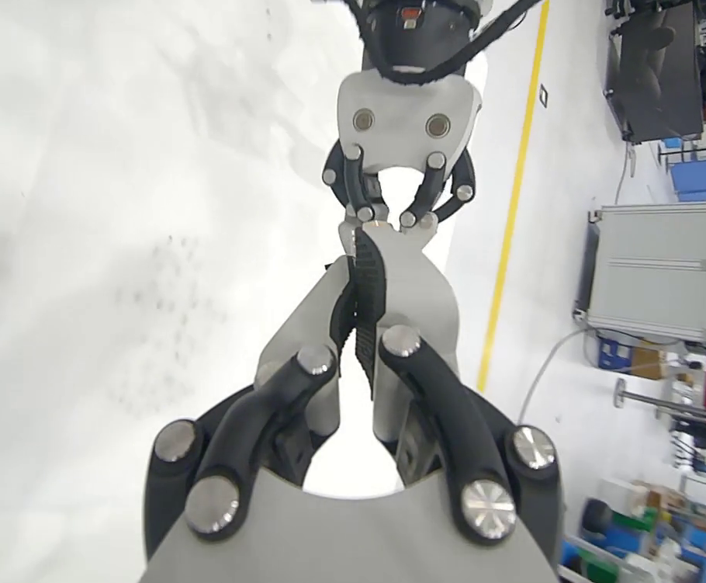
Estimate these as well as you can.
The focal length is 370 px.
(1) Can you tell how far pixel [198, 131] is from the camera in metres? Answer in JSON.
Solution: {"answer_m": 0.300}
(2) Estimate depth: pixel [445, 317]. Give it in metres. Answer in JSON.
Solution: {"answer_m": 0.098}
(3) Compute the depth of pixel [234, 464] in camera coordinates. Give it in metres. Answer in JSON.
Solution: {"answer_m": 0.068}
(4) Which has the larger distance to the camera, pixel [540, 390] or pixel [50, 530]? Answer in JSON.
Solution: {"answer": "pixel [540, 390]"}
(5) Which of pixel [607, 449] and pixel [584, 282] is the camera farther from? Answer in JSON.
Solution: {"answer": "pixel [607, 449]"}
